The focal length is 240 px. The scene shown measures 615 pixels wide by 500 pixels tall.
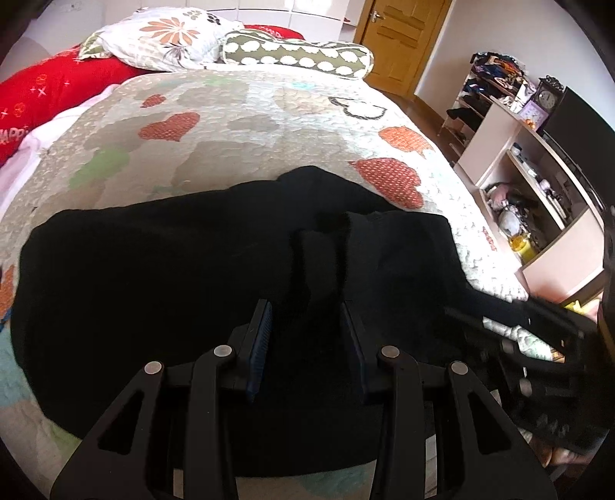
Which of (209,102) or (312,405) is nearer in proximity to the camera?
(312,405)

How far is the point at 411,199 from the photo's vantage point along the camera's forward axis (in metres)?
0.24

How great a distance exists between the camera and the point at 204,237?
0.14 meters

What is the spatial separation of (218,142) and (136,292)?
0.670 ft

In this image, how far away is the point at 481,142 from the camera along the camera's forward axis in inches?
44.50

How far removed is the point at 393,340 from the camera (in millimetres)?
140

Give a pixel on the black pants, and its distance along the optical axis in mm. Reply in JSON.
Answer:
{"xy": [153, 277], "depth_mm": 120}

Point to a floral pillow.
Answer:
(168, 34)

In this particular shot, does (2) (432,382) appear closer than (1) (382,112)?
Yes

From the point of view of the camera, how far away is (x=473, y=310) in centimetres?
13.6

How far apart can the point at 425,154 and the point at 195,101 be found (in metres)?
0.38

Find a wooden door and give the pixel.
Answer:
(399, 34)

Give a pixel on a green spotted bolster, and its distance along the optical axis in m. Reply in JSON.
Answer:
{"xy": [296, 53], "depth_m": 0.458}

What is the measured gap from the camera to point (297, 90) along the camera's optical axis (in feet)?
1.23

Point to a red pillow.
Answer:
[50, 84]

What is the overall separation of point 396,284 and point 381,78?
308.4 cm

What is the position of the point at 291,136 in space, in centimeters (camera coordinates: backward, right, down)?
(-27.4, -1.6, -14.5)

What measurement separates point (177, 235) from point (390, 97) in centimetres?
301.1

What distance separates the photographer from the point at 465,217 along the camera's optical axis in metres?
0.26

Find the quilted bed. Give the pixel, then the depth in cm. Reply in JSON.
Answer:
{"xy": [250, 127], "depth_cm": 27.5}

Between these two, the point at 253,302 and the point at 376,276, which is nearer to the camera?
the point at 253,302

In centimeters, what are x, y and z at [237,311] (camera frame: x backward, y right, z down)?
(-12.9, -3.9, 3.4)

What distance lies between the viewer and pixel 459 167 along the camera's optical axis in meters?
1.39
